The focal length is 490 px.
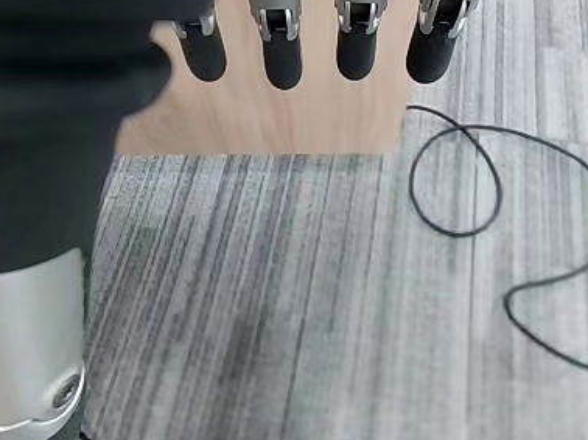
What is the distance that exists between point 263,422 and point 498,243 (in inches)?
12.90

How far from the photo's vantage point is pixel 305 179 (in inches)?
23.98

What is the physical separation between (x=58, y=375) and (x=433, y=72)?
0.491ft

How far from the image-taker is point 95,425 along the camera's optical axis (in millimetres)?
499

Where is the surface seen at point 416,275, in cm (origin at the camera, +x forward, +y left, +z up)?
(56.6, -13.6, -6.2)

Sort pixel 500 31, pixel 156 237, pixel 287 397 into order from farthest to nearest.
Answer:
pixel 500 31
pixel 156 237
pixel 287 397

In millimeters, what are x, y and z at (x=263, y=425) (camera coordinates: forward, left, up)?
(502, 31, -204)

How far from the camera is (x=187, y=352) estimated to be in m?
0.527

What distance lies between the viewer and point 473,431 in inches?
19.95

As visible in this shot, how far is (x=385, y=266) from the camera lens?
0.569 meters

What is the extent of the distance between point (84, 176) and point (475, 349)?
0.543m

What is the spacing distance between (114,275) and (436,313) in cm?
36.2

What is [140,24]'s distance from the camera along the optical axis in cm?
5.8

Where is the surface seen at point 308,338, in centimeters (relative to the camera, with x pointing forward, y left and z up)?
(53.6, -1.5, -12.6)

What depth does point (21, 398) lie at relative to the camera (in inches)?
2.44

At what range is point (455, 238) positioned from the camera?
0.585 meters

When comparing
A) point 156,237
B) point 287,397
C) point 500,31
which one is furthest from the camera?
point 500,31

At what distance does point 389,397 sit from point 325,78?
323mm

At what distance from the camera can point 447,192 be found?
23.99 inches

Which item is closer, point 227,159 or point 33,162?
point 33,162

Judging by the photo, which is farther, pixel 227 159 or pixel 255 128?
pixel 227 159

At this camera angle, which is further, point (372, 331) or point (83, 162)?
point (372, 331)

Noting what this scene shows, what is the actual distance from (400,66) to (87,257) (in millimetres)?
419
